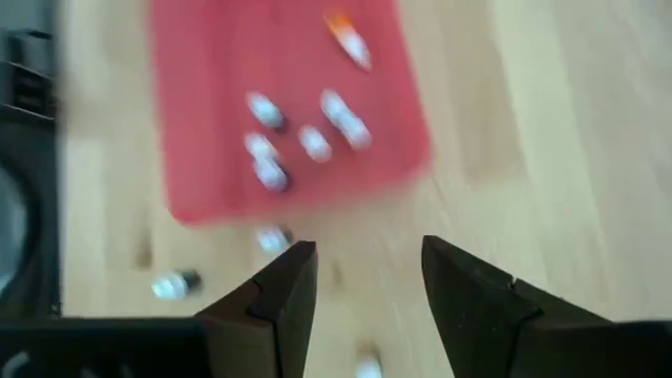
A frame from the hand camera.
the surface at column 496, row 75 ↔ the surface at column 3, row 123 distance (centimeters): 43
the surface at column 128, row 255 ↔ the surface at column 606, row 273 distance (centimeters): 39
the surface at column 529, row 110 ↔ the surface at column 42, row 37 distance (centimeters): 48
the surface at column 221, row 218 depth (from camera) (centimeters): 30
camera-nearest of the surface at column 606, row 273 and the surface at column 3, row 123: surface at column 606, row 273
